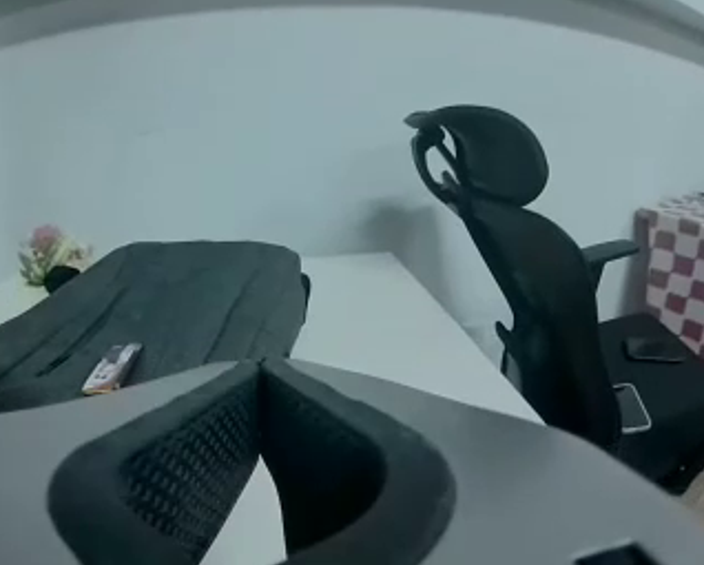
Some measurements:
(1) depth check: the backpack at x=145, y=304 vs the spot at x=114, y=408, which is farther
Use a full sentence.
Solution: Between the spot at x=114, y=408 and the backpack at x=145, y=304, the one that lies farther from the camera is the backpack at x=145, y=304.
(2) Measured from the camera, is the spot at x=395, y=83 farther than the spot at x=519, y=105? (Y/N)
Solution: N
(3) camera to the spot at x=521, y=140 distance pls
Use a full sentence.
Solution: The spot at x=521, y=140 sits 397 millimetres from the camera.
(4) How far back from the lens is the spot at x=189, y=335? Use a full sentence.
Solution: The camera is separated from the spot at x=189, y=335 by 312 millimetres.
